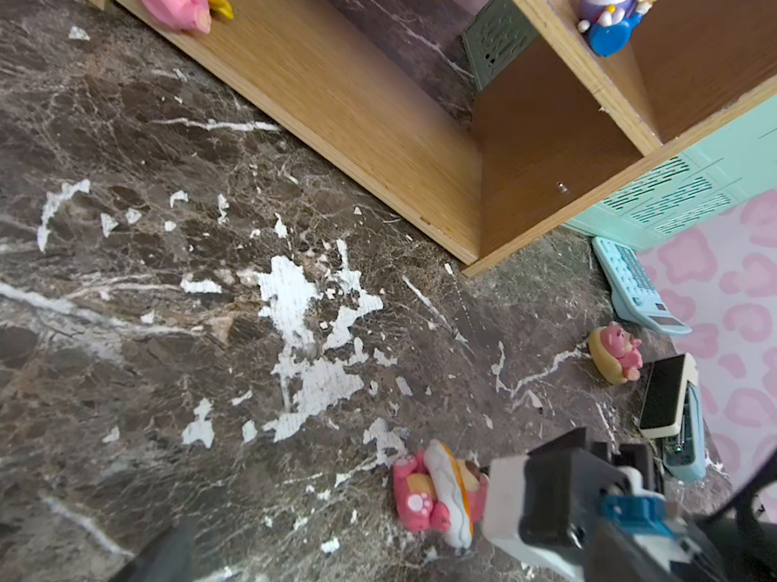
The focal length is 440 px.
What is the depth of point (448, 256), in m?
0.386
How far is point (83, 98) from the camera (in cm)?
23.4
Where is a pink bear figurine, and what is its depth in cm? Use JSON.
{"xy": [613, 350], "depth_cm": 47.0}
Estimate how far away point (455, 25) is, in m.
0.582
